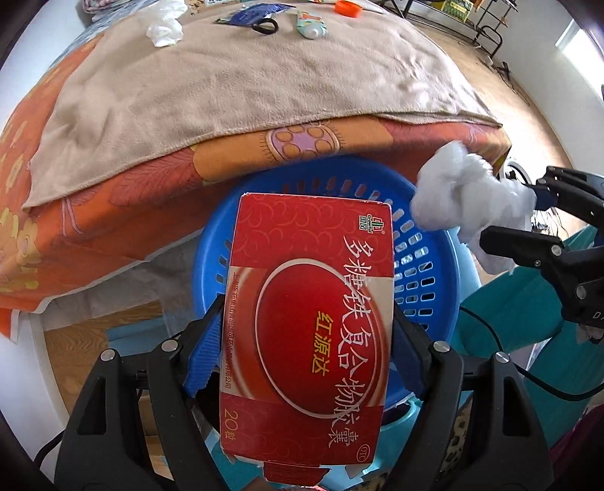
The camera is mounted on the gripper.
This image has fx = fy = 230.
How far is the red medicine box located at (310, 325) from me, looking through this camera, in cm? Leave out the unit.
=> 9.1
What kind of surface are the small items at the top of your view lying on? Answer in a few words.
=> A beige cloth over patterned orange bedding.
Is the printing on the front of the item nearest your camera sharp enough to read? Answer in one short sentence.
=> Yes, the large lettering on its front is clear and readable.
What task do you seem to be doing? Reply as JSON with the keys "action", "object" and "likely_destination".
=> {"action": "holding an item over a container, perhaps to drop it in or having just lifted it out", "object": "red box with Chinese writing", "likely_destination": "unclear, possibly the blue basket"}
